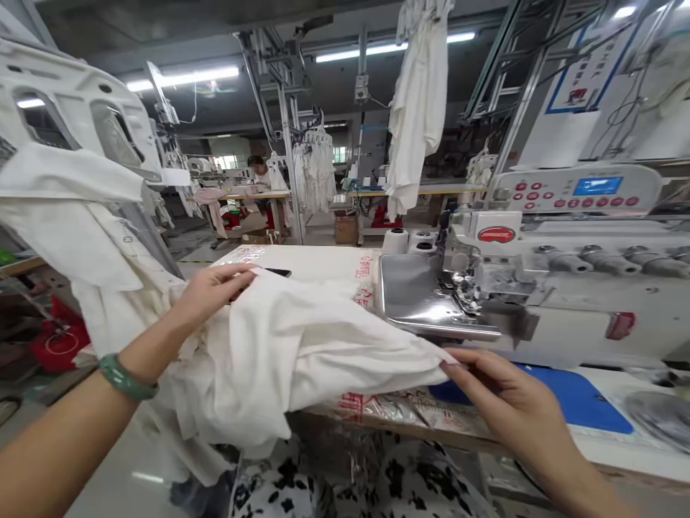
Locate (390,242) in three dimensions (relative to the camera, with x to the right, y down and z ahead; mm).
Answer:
(109, -56, 597)

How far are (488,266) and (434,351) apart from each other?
0.121 meters

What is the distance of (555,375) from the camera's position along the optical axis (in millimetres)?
325

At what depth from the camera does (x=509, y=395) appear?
0.213 meters

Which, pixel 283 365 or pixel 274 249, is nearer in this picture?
pixel 283 365

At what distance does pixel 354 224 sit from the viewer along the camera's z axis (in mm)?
2625

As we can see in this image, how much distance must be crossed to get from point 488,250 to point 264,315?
233 millimetres

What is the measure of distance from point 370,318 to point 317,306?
0.068 m

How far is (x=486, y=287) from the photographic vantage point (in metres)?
0.235

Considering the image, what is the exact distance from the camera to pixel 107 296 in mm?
223

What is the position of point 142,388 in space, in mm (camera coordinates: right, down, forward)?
(-190, 163, 184)

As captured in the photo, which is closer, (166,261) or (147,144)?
(147,144)

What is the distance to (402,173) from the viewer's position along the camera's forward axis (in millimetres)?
994

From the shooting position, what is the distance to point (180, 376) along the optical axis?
0.919ft

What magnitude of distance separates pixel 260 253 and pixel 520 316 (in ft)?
1.966

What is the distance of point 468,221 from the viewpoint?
27.3cm

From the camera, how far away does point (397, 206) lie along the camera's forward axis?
1221mm

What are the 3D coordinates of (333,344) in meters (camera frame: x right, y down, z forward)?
(-0.014, 0.119, 0.238)

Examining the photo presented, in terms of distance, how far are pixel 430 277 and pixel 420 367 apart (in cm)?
17.8

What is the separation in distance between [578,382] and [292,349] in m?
0.343
